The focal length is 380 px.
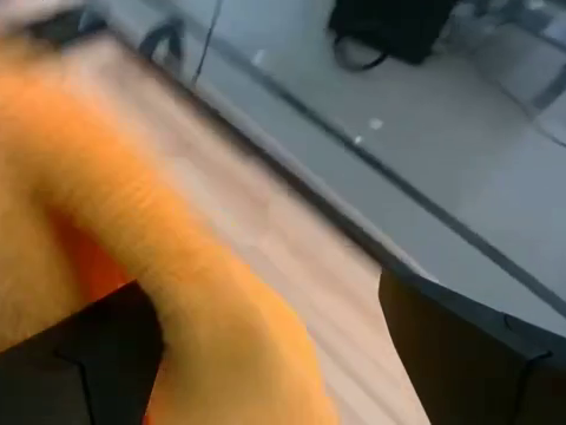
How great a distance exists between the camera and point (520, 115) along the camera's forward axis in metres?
2.222

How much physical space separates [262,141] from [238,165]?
0.051 metres

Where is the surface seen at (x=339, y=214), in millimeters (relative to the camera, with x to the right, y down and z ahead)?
(71, 2, 506)

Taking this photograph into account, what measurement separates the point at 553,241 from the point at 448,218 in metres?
0.469

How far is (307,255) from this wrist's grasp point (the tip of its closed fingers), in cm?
36.9

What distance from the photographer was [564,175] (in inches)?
79.37

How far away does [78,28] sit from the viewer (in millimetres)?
594

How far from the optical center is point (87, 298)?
9.1 cm

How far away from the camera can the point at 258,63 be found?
6.661ft

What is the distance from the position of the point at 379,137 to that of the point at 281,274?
157.7 centimetres

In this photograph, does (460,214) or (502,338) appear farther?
(460,214)

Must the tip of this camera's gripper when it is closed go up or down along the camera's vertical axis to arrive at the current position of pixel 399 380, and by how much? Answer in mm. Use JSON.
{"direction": "down", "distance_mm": 160}

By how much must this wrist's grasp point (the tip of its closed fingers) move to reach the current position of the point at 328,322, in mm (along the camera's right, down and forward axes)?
(50, 104, 325)

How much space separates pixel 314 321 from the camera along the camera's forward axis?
0.431 meters

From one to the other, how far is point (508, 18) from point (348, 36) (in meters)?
0.997

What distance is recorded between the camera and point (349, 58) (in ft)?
7.193

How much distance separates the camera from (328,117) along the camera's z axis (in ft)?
6.221

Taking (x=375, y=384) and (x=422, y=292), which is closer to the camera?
(x=422, y=292)

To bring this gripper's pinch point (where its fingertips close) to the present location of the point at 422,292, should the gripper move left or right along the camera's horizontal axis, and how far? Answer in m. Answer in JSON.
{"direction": "right", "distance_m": 0.032}

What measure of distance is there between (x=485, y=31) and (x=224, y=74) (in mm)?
1715

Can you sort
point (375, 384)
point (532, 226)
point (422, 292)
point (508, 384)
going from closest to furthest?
point (508, 384)
point (422, 292)
point (375, 384)
point (532, 226)

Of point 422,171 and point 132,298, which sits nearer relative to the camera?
point 132,298

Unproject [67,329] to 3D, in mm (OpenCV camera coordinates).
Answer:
(-38, 21, 63)

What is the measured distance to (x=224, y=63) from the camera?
77.64 inches

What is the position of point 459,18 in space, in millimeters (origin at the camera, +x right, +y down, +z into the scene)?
(1106, -1227, 2526)

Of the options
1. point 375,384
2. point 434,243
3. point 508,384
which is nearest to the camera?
point 508,384

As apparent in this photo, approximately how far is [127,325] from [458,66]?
2675 millimetres
